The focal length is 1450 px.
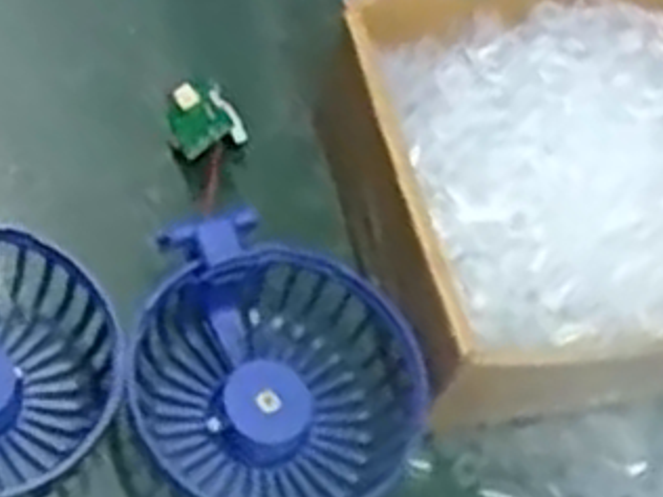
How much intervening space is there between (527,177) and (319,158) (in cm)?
8.3

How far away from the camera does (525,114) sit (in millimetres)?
472

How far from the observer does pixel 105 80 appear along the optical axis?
504 mm

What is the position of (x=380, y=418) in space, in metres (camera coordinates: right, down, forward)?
(0.015, 0.054, 0.462)

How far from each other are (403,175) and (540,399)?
0.09 meters

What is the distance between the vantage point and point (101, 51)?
0.51 metres

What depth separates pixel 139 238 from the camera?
1.626 ft

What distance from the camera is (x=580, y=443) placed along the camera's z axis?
0.47 metres

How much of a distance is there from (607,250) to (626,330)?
0.03 meters

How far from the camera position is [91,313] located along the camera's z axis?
1.477 feet

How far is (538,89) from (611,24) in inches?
1.72

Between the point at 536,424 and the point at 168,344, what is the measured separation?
0.393 ft

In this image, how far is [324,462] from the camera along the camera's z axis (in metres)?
0.46

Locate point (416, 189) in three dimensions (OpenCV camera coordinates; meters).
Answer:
(0.025, -0.018, 0.454)

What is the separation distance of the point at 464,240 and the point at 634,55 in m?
0.10

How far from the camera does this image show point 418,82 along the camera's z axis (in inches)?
18.81

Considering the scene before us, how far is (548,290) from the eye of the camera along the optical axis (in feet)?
1.47

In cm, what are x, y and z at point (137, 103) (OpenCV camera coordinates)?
(-6.8, -5.1, 50.4)
